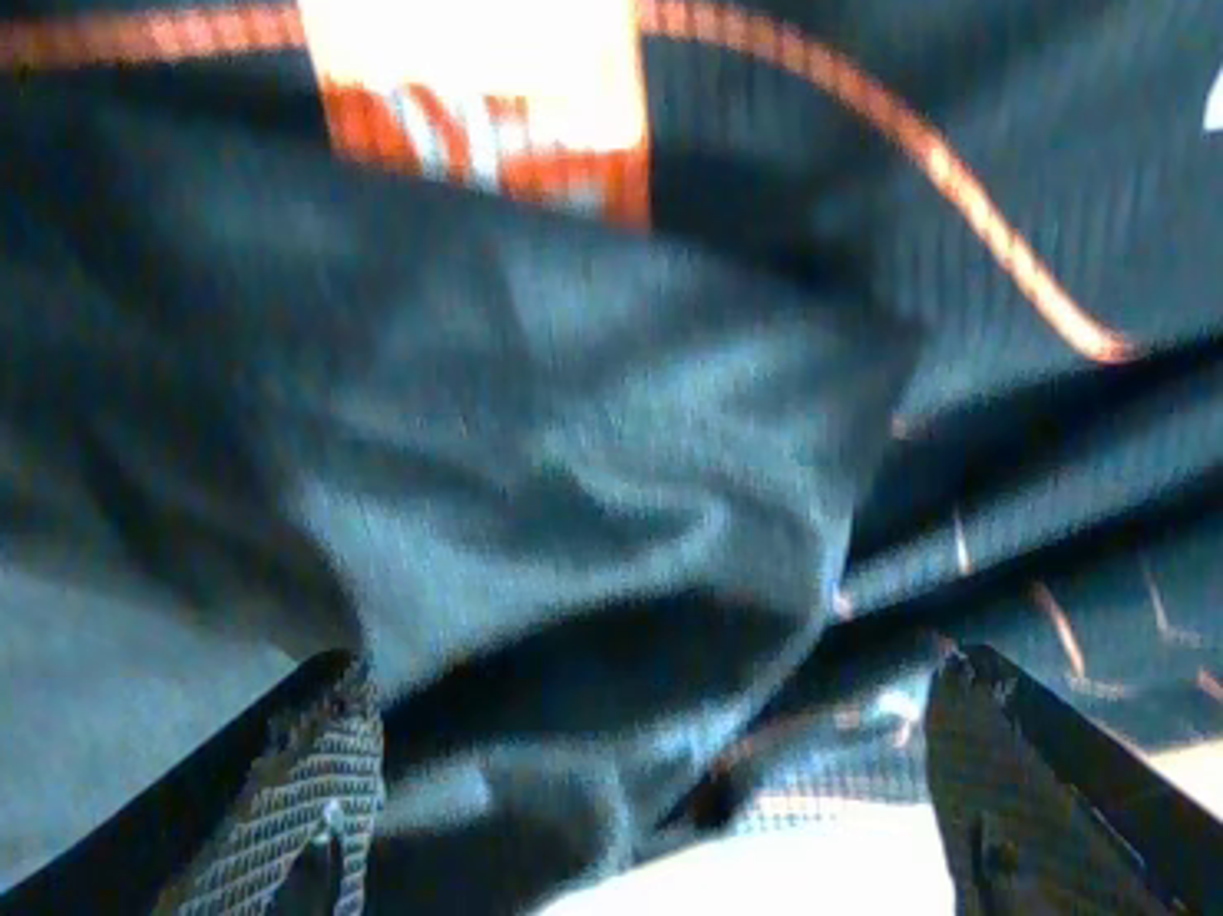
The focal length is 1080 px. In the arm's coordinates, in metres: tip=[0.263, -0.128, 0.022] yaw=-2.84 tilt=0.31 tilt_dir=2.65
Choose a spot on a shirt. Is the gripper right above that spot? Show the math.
Shirt: pixel (580, 441)
Spot straight below the gripper: (614, 568)
Error right in the image: about -0.004 m
Error up in the image: about 0.019 m
Image right, in the arm's axes = (cos(yaw), sin(yaw)) = (cos(-2.84), sin(-2.84)) = (-0.955, -0.297)
Image up, in the arm's axes = (-sin(yaw), cos(yaw)) = (0.297, -0.955)
Move = error right * image right + error up * image up = -0.004 * (-0.955, -0.297) + 0.019 * (0.297, -0.955) = (0.009, -0.017) m
New position = tip + move = (0.263, -0.128) + (0.009, -0.017) = (0.272, -0.145) m
Distance to move = sqrt(0.009^2 + (-0.017)^2) = 0.019 m
Lined up (within 0.02 m)? 0.019 < 0.02, so yes
